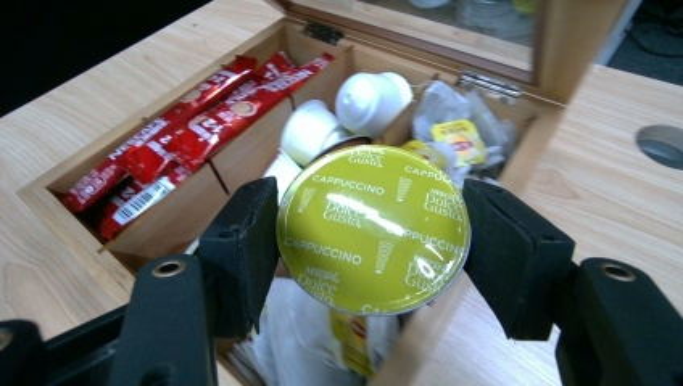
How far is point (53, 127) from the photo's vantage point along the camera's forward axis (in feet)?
1.15

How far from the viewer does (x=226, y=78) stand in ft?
0.79

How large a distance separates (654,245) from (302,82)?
0.837ft

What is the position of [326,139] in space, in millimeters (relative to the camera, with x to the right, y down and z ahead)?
(-9, -37, 234)

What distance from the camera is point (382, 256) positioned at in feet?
0.26

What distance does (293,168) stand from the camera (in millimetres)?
221

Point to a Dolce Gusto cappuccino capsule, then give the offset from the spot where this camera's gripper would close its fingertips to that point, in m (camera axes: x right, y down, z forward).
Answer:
[372,227], offset (-0.001, 0.000, -0.029)

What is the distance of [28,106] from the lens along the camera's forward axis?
1.226 feet

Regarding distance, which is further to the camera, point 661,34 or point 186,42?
point 661,34

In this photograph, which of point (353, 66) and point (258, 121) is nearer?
point (258, 121)

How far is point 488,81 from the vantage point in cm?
21.2

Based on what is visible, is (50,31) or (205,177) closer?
(205,177)

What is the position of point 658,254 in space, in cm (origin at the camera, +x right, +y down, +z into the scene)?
(20.2, 3.9, 22.1)

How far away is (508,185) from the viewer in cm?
17.3

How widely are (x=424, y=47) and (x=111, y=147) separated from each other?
0.687 feet

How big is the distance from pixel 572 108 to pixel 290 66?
0.25 m

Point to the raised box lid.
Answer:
(451, 24)

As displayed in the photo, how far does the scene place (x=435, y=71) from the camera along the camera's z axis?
232 millimetres

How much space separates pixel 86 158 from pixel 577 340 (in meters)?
0.25
